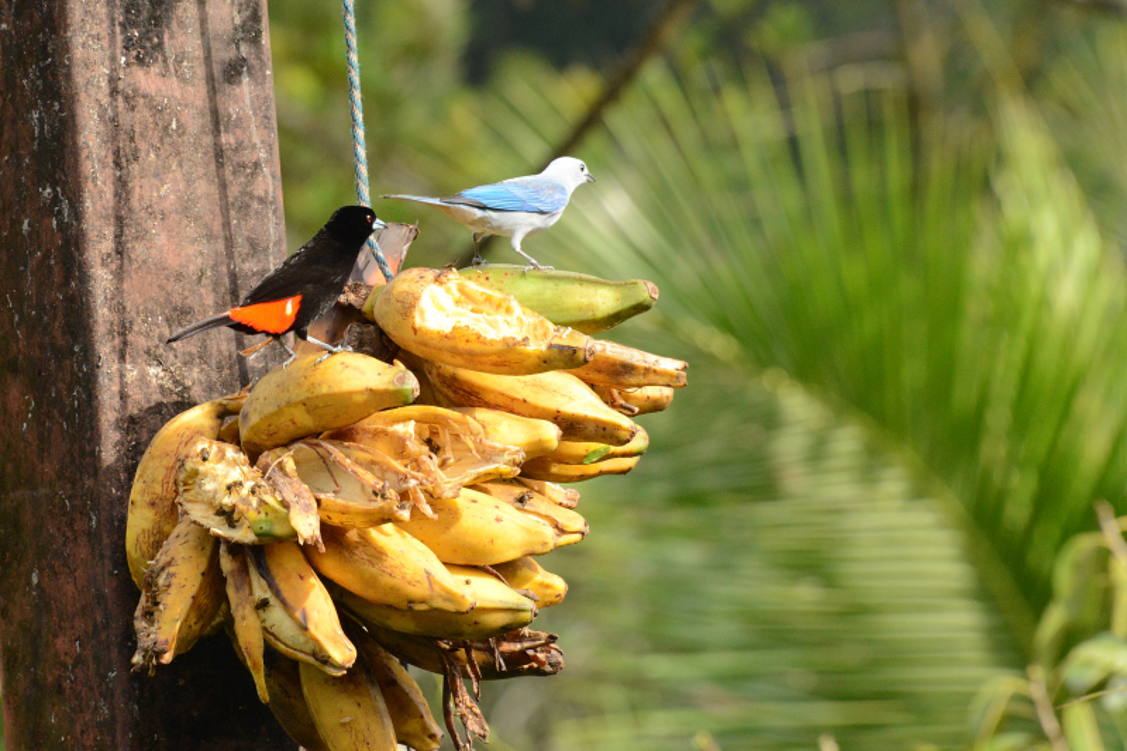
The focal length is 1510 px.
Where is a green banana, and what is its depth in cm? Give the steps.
Location: (568, 295)
Edges: (459, 272), (652, 306)
Size in pixels = √((652 - 459)² + (306 - 272)²) = 196 px
Physical size ≈ 14.4 cm
Depth = focal length × physical size / size in pixels = 1510 × 14.4 / 196 = 110.9 cm
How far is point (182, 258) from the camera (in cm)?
117.2
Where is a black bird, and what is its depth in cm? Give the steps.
Location: (299, 283)
Edges: (166, 343), (375, 221)
Size in pixels = √((375 - 166)² + (343 - 221)²) = 242 px
Physical size ≈ 17.6 cm
Depth = focal length × physical size / size in pixels = 1510 × 17.6 / 242 = 109.8 cm
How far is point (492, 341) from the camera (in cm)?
104.0
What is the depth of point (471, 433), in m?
1.068
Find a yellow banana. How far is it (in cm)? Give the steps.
Location: (472, 324)
Edges: (374, 296), (588, 358)
Size in pixels = √((588 - 374)² + (358 - 296)²) = 223 px
Physical size ≈ 15.6 cm
Depth = focal length × physical size / size in pixels = 1510 × 15.6 / 223 = 105.6 cm
